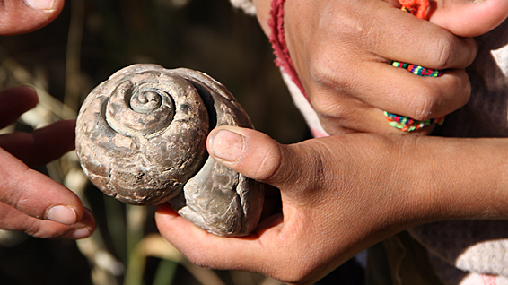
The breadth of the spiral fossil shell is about 2 in.
